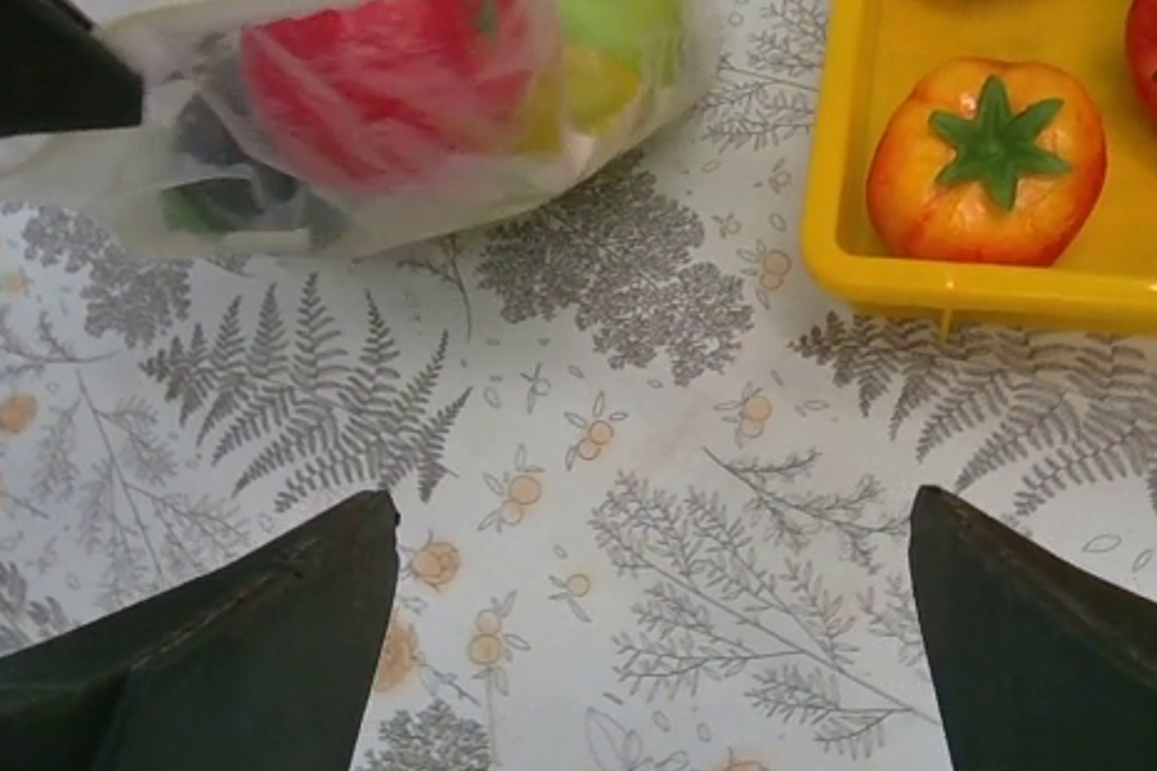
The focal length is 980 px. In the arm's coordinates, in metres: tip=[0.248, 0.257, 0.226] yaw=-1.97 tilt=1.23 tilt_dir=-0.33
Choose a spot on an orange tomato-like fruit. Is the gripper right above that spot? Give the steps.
Orange tomato-like fruit: at (996, 155)
Going straight down, the gripper lands at: (781, 646)
Offset right in the image ≈ 0.081 m
Offset up in the image ≈ 0.144 m
Image right, in the arm's axes = (cos(yaw), sin(yaw)) = (cos(-1.97), sin(-1.97)) = (-0.389, -0.921)
Image up, in the arm's axes = (-sin(yaw), cos(yaw)) = (0.921, -0.389)
Move = offset right · image right + offset up · image up = 0.081 · (-0.389, -0.921) + 0.144 · (0.921, -0.389) = (0.101, -0.131) m
New position = tip + move = (0.248, 0.257) + (0.101, -0.131) = (0.349, 0.126) m
Distance to move = √(0.101² + (-0.131)²) = 0.165 m
Lined up (within 0.02 m)? 0.165 ≥ 0.02, so no
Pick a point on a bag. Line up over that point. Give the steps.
Bag: at (399, 58)
Going straight down, the gripper lands at: (781, 646)
Offset right in the image ≈ -0.076 m
Offset up in the image ≈ 0.132 m
Image right, in the arm's axes = (cos(yaw), sin(yaw)) = (cos(-1.97), sin(-1.97)) = (-0.389, -0.921)
Image up, in the arm's axes = (-sin(yaw), cos(yaw)) = (0.921, -0.389)
Move = offset right · image right + offset up · image up = -0.076 · (-0.389, -0.921) + 0.132 · (0.921, -0.389) = (0.151, 0.019) m
New position = tip + move = (0.248, 0.257) + (0.151, 0.019) = (0.399, 0.276) m
Distance to move = √(0.151² + 0.019²) = 0.152 m
Lined up before the move (within 0.02 m)? 0.152 ≥ 0.02, so no
